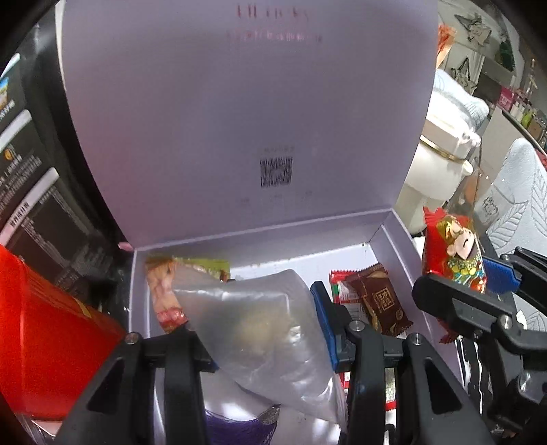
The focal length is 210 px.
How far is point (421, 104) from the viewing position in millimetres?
96

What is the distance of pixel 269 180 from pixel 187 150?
0.051m

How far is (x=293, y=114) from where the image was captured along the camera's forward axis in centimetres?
9.5

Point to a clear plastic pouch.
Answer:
(260, 325)

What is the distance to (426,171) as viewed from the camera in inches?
5.57

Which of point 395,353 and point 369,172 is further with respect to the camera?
point 369,172

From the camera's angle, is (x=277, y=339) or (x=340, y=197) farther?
(x=340, y=197)

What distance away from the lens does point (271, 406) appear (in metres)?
0.118

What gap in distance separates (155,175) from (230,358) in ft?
0.324

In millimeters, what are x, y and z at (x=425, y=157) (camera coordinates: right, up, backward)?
(131, 63, -136)

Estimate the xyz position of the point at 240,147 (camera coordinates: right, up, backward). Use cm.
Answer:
(-1.7, 4.4, -10.3)

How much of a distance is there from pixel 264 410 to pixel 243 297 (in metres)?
0.123

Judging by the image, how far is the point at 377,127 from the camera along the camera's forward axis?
10.7cm

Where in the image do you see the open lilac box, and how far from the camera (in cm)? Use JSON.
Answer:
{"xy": [393, 236], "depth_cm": 17.0}

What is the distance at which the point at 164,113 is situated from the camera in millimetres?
79

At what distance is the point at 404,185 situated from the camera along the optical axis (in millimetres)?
163

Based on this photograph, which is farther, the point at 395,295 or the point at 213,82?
the point at 395,295

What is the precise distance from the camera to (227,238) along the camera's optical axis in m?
0.150

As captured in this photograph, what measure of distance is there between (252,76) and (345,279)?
170 mm
